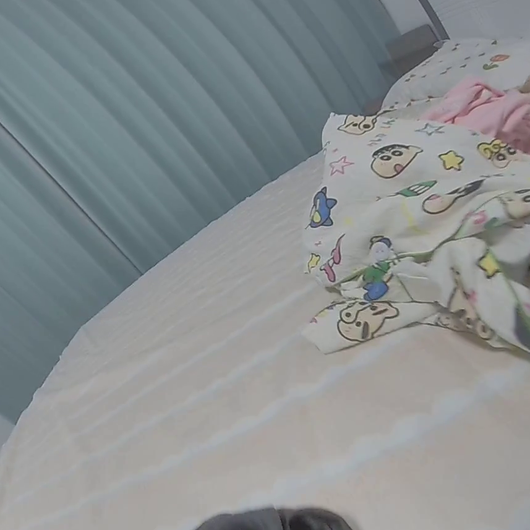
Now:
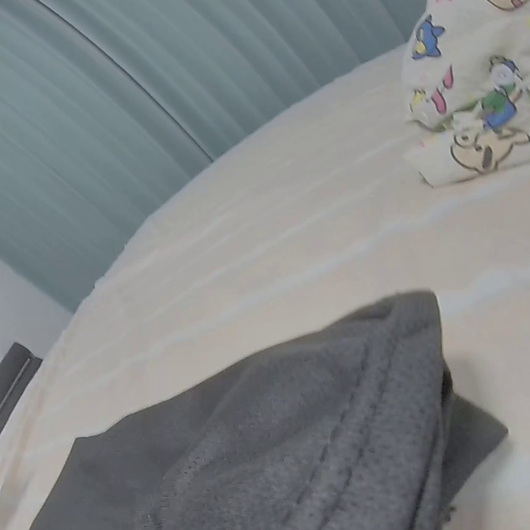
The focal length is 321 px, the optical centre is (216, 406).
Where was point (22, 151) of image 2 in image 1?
out of view
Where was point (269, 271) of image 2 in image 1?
[202, 425]
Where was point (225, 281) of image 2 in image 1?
[165, 427]
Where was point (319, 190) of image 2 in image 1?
[237, 341]
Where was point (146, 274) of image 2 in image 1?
[87, 401]
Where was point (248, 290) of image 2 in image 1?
[187, 442]
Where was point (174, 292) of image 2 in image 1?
[119, 430]
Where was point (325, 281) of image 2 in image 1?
[247, 442]
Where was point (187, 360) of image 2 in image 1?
[142, 505]
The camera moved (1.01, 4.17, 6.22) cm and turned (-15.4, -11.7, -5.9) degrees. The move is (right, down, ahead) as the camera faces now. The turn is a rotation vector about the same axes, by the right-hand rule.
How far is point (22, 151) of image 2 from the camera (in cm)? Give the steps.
Match in image 1: out of view, so can't triangulate
Depth by eye ≈ 129.3 cm
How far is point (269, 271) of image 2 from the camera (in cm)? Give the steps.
Match in image 1: (202, 425)
Lens distortion: too large to triangulate
Depth by eye ≈ 23.3 cm
